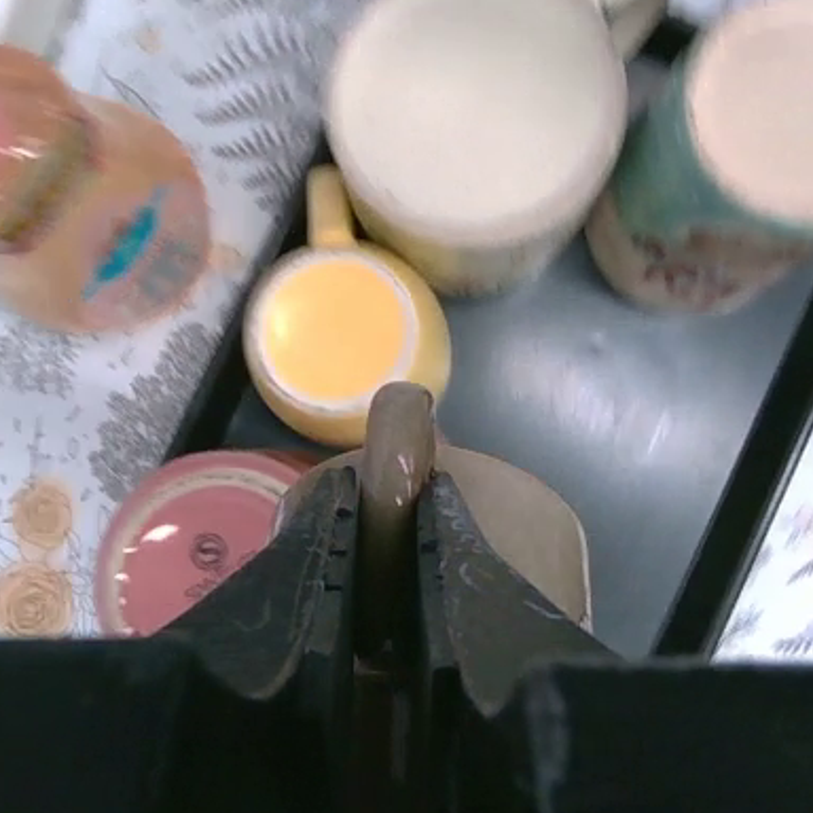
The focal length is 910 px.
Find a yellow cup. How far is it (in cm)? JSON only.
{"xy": [346, 333], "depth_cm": 30.6}
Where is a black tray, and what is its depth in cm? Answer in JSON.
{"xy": [653, 407], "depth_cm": 40.2}
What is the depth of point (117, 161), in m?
0.29
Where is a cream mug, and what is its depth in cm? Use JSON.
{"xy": [477, 89], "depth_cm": 30.2}
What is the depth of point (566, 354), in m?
0.41
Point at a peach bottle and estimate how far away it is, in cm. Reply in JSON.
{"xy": [34, 176], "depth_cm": 25.2}
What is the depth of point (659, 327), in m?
0.40
